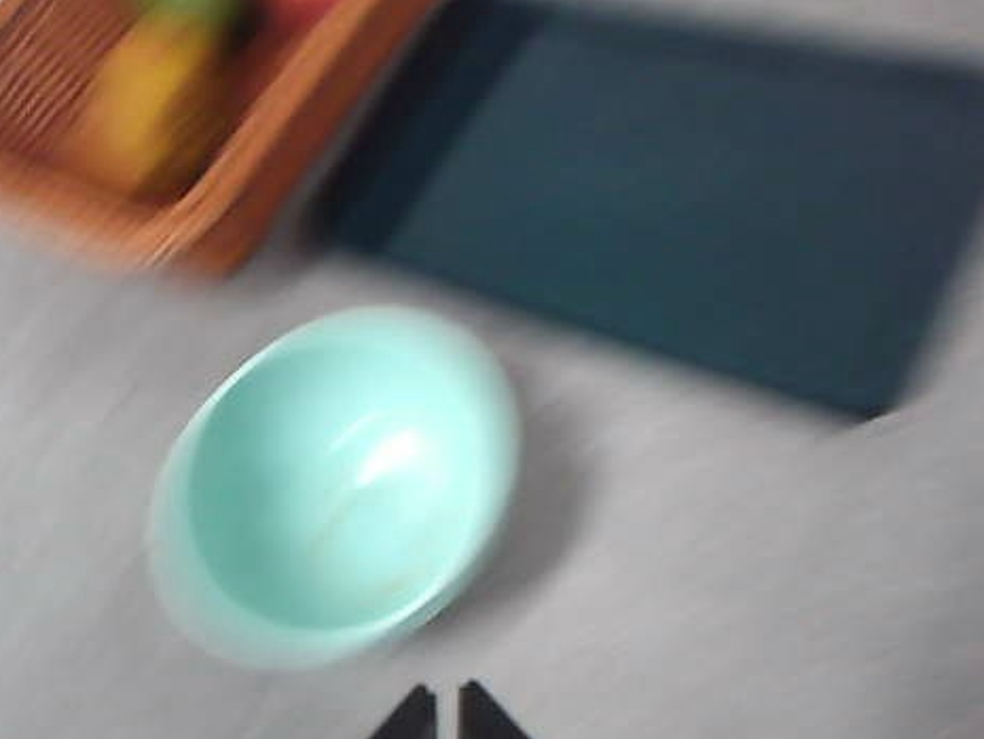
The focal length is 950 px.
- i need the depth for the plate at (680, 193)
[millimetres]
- 397 mm
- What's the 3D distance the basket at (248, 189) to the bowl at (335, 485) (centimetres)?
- 13.8 cm
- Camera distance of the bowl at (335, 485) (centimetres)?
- 37.9 cm
